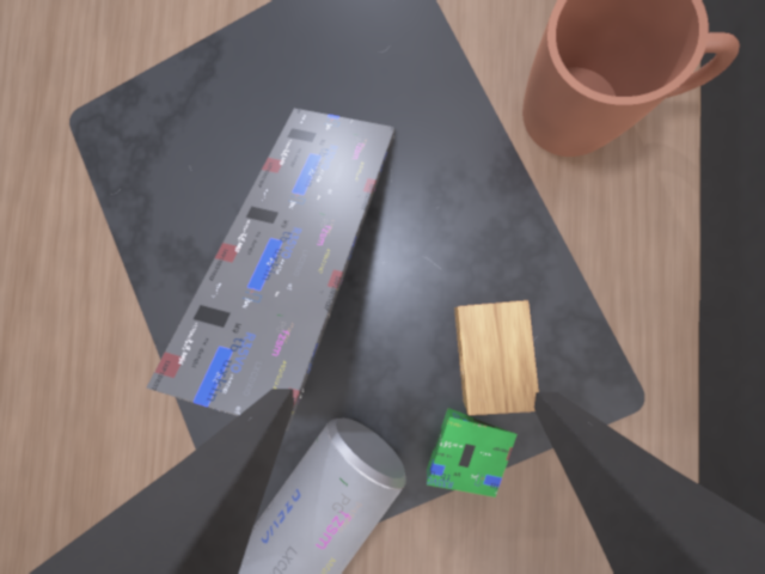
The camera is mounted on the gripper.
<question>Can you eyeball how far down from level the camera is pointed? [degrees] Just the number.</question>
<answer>82</answer>
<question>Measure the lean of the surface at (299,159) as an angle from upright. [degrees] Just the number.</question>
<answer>67</answer>
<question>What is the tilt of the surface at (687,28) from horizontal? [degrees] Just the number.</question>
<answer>90</answer>
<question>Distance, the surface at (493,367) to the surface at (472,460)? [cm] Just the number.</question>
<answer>7</answer>
